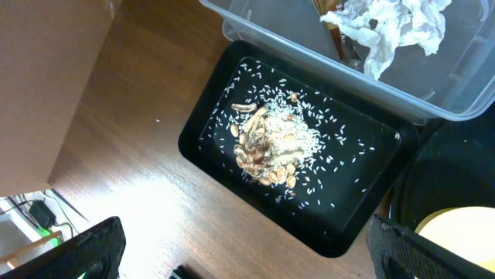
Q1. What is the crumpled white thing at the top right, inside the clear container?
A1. A crumpled tissue or paper towel

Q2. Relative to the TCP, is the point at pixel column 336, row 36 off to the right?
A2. yes

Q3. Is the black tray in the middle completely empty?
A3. No, there's food on it.

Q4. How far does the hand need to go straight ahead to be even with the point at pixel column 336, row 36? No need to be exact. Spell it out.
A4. twenty-seven centimetres

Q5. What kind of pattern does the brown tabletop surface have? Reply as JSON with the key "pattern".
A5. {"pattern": "wood grain"}

